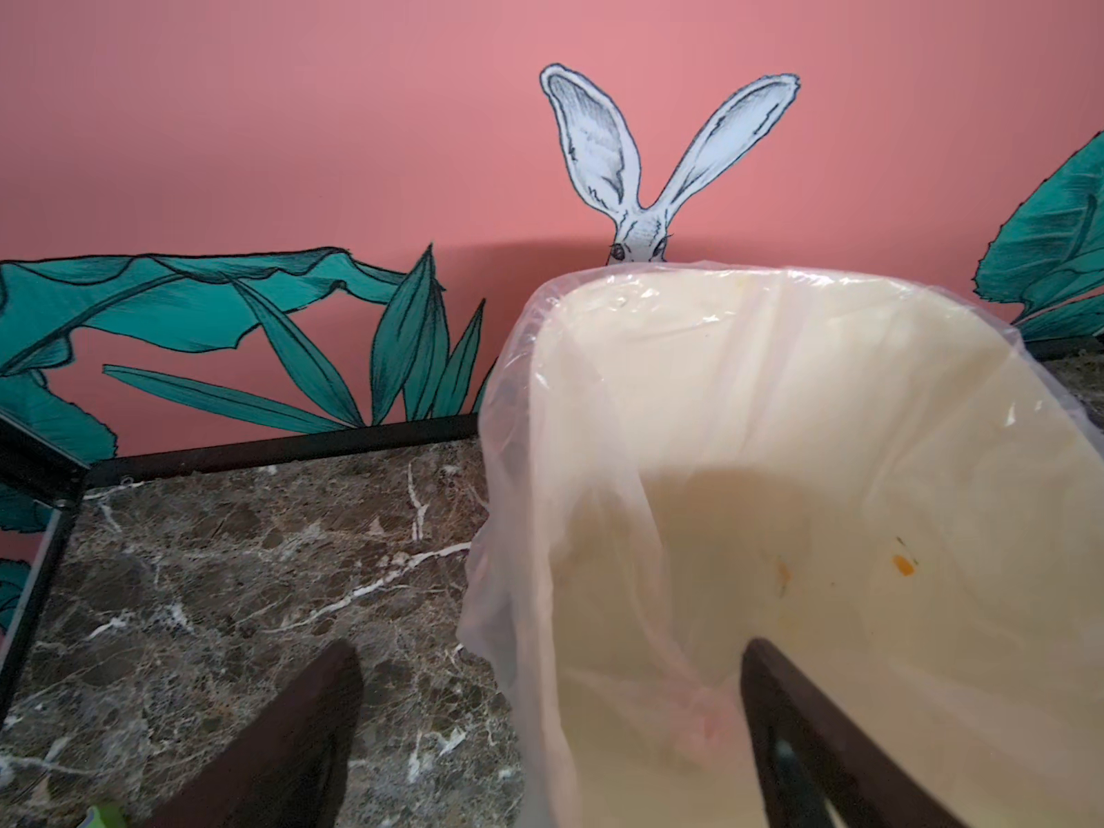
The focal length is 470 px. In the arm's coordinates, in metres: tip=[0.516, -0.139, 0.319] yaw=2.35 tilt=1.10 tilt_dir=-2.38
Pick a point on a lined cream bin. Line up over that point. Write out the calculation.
Lined cream bin: pixel (829, 466)
Where the gripper would land: (535, 693)
Offset right in the image ≈ 0.184 m
Offset up in the image ≈ 0.122 m
Image right, in the arm's axes = (cos(yaw), sin(yaw)) = (cos(2.35), sin(2.35)) = (-0.703, 0.711)
Image up, in the arm's axes = (-sin(yaw), cos(yaw)) = (-0.711, -0.703)
Move = offset right · image right + offset up · image up = 0.184 · (-0.703, 0.711) + 0.122 · (-0.711, -0.703) = (-0.216, 0.045) m
Goal = tip + move = (0.516, -0.139) + (-0.216, 0.045) = (0.300, -0.094) m
Distance to move = √((-0.216)² + 0.045²) = 0.221 m
Lined up before moving (within 0.02 m)? 0.221 ≥ 0.02, so no
